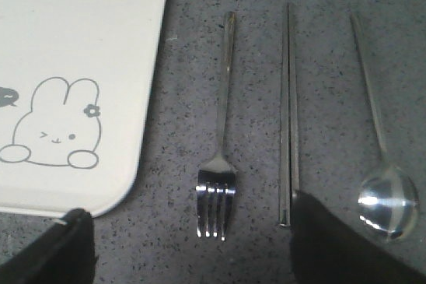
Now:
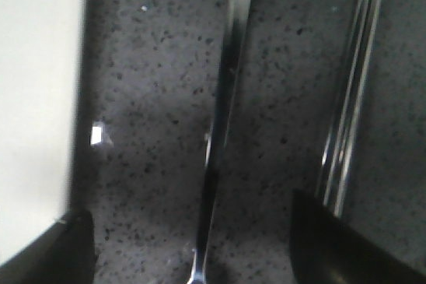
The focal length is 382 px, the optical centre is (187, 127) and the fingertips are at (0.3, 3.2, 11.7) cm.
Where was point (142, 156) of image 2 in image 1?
[183, 108]
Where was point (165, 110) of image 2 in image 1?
[195, 87]
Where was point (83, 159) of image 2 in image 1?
[152, 108]
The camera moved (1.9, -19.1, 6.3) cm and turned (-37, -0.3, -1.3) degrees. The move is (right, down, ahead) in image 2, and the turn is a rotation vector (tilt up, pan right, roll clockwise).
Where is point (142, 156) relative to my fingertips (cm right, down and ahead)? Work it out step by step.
Same point in image 1: (183, 108)
Lens distortion: small
With the camera's turn undone = (183, 108) rotated by (37, 0.3, 1.3) degrees = (188, -192)
Parallax in y = -192 - 156 = -348 px
Pixels from centre = -192 - 127 = -319 px
Depth = (focal length * move down - pixels from centre * move ahead) / parallax = (382 * (-19.1) - (-319) * 6.3) / (-348) = (-7296.2 - (-2009.7)) / (-348) = -5286.5 / (-348) = 15.2 cm
Right of the camera = (x - centre x) * depth / focal length = (142 - 187) * 15.2 / 382 = -1.8 cm
Down from the camera = (y - centre y) * depth / focal length = (156 - 127) * 15.2 / 382 = 1.2 cm
Offset = (right, down, depth) - fingertips = (-1.8, 1.2, 15.2) - (0.3, 3.2, 11.7) = (-2.1, -2.0, 3.5) cm
Between the fingers? no
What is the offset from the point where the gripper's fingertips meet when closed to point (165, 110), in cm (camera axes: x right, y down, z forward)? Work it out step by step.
Same point in image 1: (195, 87)
Lens distortion: small
With the camera's turn undone = (195, 87) rotated by (37, 0.3, 1.3) degrees = (205, -229)
Parallax in y = -229 - 110 = -339 px
Pixels from centre = -229 - 127 = -356 px
Depth = (focal length * move down - pixels from centre * move ahead) / parallax = (382 * (-19.1) - (-356) * 6.3) / (-339) = (-7296.2 - (-2242.8)) / (-339) = -5053.4 / (-339) = 14.9 cm
Right of the camera = (x - centre x) * depth / focal length = (165 - 187) * 14.9 / 382 = -0.9 cm
Down from the camera = (y - centre y) * depth / focal length = (110 - 127) * 14.9 / 382 = -0.7 cm
Offset = (right, down, depth) - fingertips = (-0.9, -0.7, 14.9) - (0.3, 3.2, 11.7) = (-1.2, -3.9, 3.2) cm
Between the fingers? no
